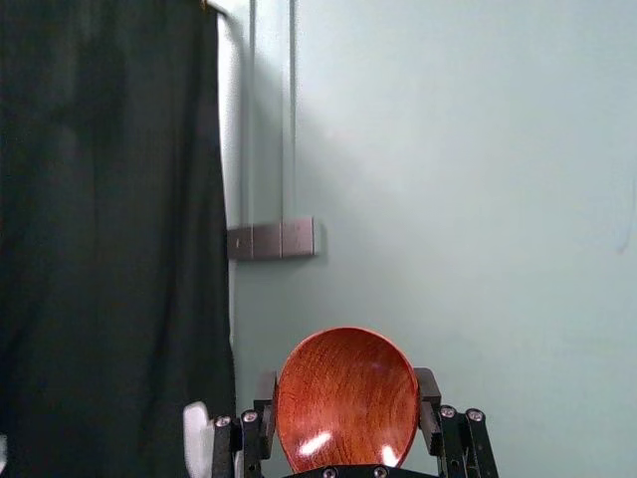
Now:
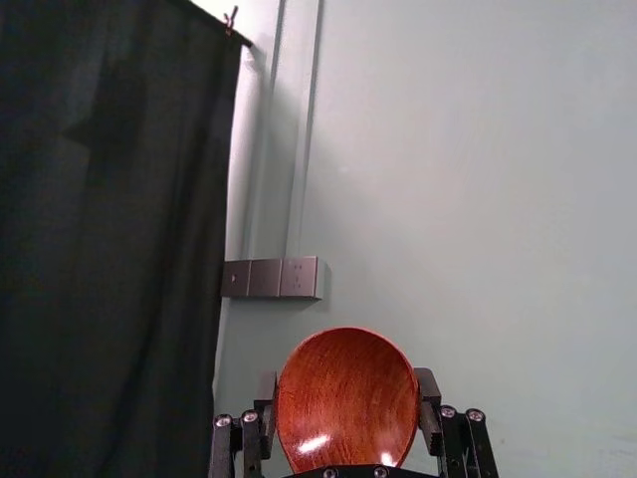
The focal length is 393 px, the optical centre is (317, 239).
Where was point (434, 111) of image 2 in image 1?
[409, 72]
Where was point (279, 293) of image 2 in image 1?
[281, 253]
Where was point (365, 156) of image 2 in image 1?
[348, 120]
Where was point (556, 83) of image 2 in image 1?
[517, 40]
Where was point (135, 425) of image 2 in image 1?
[169, 378]
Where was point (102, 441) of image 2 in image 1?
[142, 394]
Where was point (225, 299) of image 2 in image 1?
[232, 262]
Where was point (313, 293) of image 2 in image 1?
[311, 250]
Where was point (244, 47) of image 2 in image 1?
[220, 16]
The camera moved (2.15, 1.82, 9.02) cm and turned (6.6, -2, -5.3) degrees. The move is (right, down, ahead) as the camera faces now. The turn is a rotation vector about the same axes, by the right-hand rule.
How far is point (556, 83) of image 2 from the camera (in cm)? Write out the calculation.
In image 1: (517, 40)
Lens distortion: small
Without the rotation = (517, 40) rotated by (-6.6, 2, 5.3) degrees = (540, 110)
Shift in y = 110 - 83 = 27 px
Pixels from centre = 110 - 239 = -129 px
Depth = (focal length × move down - pixels from centre × move ahead) / shift = (393 × 1.82 - (-129) × 9.02) / 27 = (715.26 - (-1163.58)) / 27 = 1878.84 / 27 = 69.6 cm
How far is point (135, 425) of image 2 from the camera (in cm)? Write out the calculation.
In image 1: (169, 378)
Lens distortion: small
Without the rotation = (169, 378) rotated by (-6.6, 2, 5.3) degrees = (163, 415)
Shift in x = 163 - 135 = 28 px
Pixels from centre = 163 - 317 = -154 px
Depth = (focal length × move right - pixels from centre × move ahead) / shift = (393 × 2.15 - (-154) × 9.02) / 28 = (844.95 - (-1389.08)) / 28 = 2234.03 / 28 = 79.8 cm
